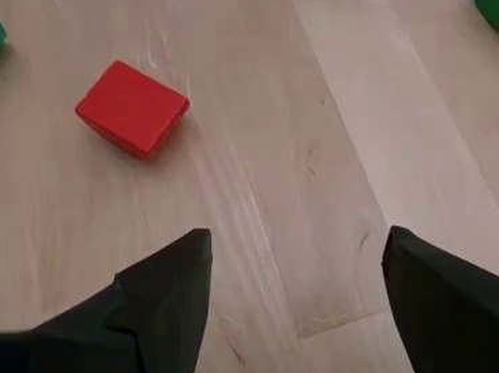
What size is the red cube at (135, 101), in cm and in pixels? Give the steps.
Actual size ≈ 3.1 cm
Edge pixels: (109, 139), (152, 79)
Size in the image = √((152 − 109)² + (139 − 79)²) = 74 px
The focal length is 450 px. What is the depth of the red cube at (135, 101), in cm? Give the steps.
Distance = focal length × actual size ÷ size in the image = 450 × 3.1 ÷ 74 = 18.9 cm
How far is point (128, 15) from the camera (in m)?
0.226
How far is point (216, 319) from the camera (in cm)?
16.9
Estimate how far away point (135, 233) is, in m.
0.183
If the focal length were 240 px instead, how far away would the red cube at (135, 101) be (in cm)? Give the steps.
Distance = focal length × actual size ÷ size in the image = 240 × 3.1 ÷ 74 = 10.1 cm
